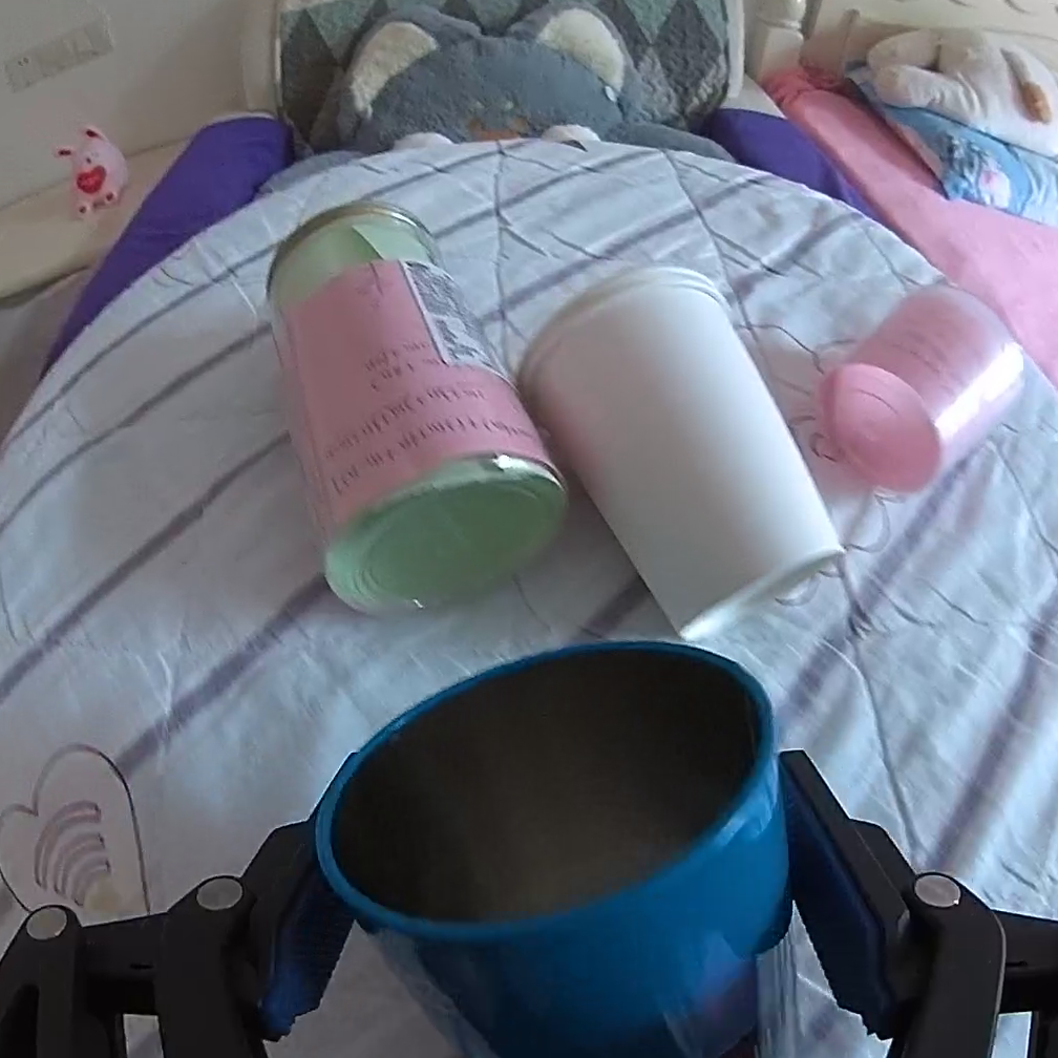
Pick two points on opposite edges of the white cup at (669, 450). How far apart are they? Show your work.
Real span ≈ 5.9 cm
Edges: (591, 499), (768, 389)
Span in the image = √((768 − 591)² + (499 − 389)²) = 208 px
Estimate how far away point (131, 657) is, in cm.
17.3
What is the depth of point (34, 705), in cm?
16.0
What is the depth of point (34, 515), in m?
0.192
